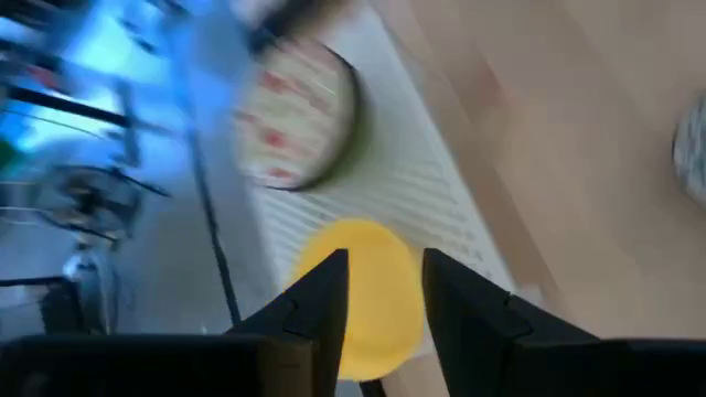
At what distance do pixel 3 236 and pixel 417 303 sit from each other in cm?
463.9

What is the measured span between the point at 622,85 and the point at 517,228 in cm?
17.1

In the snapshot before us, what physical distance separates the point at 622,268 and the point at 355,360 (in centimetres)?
27.0

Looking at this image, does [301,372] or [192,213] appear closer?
[301,372]

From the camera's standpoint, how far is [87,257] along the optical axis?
2.570m

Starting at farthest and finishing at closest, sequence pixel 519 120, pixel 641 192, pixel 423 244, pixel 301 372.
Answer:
pixel 519 120 > pixel 641 192 > pixel 423 244 > pixel 301 372

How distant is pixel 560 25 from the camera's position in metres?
0.376

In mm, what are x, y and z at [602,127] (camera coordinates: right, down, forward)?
(244, -74, 349)

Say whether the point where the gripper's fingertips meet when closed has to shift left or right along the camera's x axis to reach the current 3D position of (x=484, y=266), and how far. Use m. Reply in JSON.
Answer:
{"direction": "right", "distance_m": 0.085}

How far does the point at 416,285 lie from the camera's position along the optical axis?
257 millimetres

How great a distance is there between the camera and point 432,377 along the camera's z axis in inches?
16.16

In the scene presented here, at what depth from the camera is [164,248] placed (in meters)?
2.054

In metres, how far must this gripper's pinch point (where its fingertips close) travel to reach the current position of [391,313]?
0.167

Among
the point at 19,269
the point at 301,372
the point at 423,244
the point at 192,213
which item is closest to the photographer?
the point at 301,372

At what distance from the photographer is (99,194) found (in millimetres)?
2215

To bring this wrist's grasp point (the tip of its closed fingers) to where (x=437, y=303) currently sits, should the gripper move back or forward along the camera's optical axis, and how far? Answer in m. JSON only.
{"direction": "back", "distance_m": 0.020}

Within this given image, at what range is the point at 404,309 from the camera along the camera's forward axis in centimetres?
25.9

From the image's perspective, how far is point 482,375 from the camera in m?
0.067

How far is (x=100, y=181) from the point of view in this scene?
2197mm

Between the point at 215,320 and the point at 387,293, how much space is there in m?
1.743

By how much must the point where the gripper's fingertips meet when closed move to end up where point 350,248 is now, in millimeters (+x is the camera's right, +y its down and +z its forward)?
(-15, 18, 175)

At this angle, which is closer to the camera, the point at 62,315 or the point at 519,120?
the point at 519,120

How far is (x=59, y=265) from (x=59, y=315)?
451 mm

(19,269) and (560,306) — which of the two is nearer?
(560,306)

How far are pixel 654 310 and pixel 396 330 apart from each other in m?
0.254

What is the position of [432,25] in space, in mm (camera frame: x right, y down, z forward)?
(98, -226, 455)

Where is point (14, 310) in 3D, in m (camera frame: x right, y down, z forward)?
(-2.914, 0.926, 3.016)
